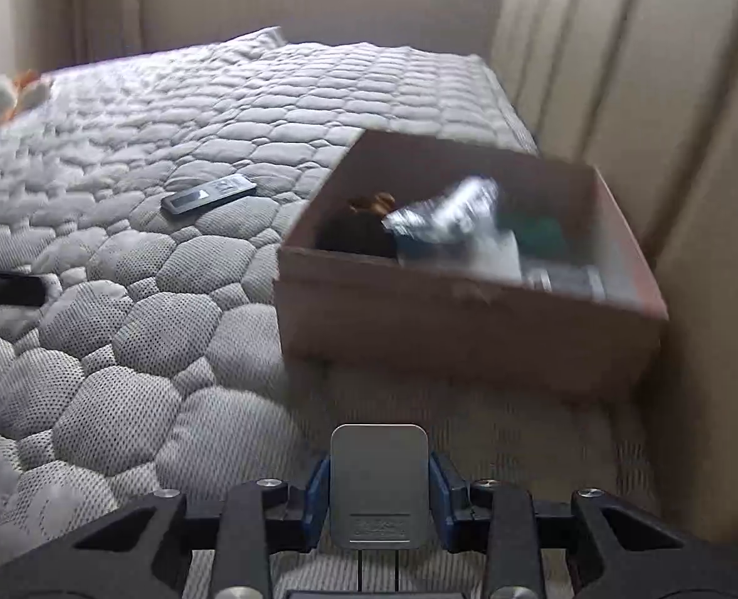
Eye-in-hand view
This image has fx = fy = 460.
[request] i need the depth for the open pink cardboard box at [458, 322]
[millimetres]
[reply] 221 mm
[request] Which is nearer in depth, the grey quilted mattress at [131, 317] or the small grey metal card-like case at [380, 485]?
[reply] the small grey metal card-like case
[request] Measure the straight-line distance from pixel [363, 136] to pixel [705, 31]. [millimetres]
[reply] 268 mm
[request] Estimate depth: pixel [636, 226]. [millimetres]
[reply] 282 mm
